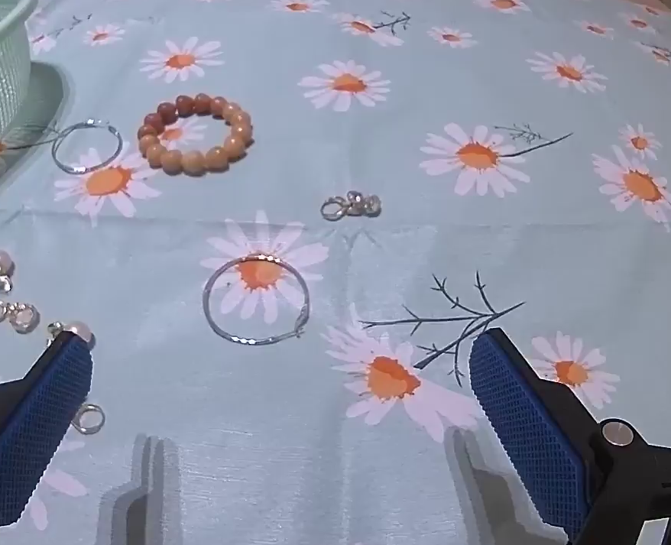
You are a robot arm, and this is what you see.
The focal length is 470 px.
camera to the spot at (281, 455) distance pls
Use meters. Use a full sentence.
The distance between the lens and the spot at (281, 455) is 0.151 m.
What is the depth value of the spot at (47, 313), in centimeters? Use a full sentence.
The z-distance from the camera to the spot at (47, 313) is 17.9 cm.
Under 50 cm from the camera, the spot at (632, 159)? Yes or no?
Yes
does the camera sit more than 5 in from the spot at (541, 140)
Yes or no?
Yes
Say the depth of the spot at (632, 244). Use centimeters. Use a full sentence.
In this image, the depth of the spot at (632, 244) is roughly 20.8 cm.
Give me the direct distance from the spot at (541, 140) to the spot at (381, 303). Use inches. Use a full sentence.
A string stretched from the spot at (541, 140) to the spot at (381, 303) would measure 6.0 in.
